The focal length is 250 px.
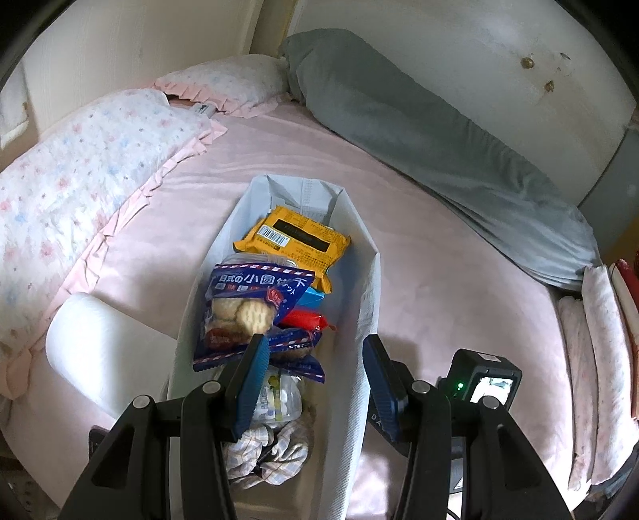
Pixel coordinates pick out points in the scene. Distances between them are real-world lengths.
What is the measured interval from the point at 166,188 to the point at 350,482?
0.440 meters

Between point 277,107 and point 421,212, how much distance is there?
541 mm

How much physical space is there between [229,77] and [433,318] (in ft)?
2.612

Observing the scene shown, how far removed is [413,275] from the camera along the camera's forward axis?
14.12 inches

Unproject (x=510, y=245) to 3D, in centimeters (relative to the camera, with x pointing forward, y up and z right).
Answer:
(47.8, 8.4, 49.4)

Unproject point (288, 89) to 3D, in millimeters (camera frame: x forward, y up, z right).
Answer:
(698, 683, -100)

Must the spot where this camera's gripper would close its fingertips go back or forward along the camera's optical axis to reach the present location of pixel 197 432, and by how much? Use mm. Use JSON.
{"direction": "back", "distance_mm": 73}

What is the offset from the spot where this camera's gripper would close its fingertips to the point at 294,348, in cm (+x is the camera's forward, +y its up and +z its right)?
(2.7, -1.1, -1.4)

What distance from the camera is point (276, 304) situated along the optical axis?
0.157 meters

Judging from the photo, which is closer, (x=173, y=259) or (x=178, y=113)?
(x=173, y=259)

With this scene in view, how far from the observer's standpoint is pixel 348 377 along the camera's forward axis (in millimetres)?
179

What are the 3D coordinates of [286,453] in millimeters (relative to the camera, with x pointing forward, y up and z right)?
(145, -126, -21)

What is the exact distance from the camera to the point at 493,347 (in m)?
0.326

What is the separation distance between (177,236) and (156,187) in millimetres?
129

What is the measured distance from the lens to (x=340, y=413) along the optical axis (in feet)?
0.534

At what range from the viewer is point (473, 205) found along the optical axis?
1.601ft

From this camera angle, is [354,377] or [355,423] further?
[354,377]

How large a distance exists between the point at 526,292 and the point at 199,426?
27.47 inches

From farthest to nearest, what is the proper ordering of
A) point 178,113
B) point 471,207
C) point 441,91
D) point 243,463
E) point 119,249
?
point 441,91 → point 471,207 → point 178,113 → point 119,249 → point 243,463

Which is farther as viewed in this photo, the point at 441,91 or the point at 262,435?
the point at 441,91

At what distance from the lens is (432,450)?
0.047 meters

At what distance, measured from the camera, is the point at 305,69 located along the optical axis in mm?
545

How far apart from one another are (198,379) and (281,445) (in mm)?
76

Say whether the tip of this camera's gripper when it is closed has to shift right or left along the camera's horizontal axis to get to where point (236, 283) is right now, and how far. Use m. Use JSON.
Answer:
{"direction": "left", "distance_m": 0.056}

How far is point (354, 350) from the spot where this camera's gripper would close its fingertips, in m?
0.064

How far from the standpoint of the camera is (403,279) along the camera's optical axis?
13.70 inches

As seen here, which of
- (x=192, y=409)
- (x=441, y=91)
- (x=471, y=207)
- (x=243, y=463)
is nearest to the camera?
(x=192, y=409)
